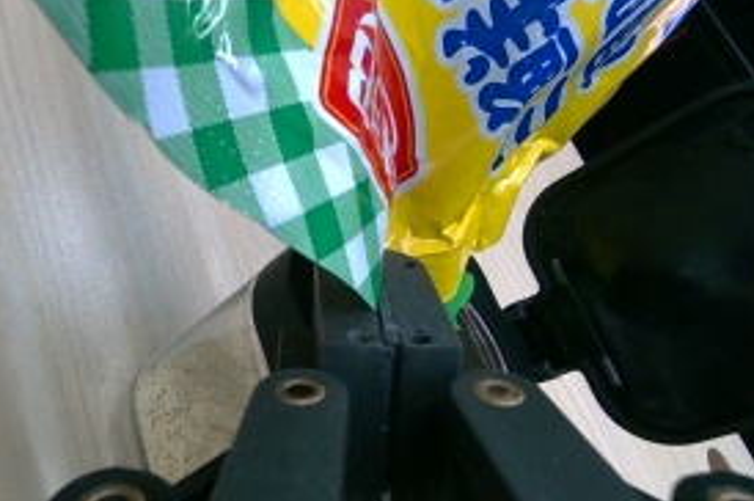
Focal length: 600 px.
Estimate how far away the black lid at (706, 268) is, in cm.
14.3
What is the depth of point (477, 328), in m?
0.157
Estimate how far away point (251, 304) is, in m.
0.123
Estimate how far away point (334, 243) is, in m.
0.081
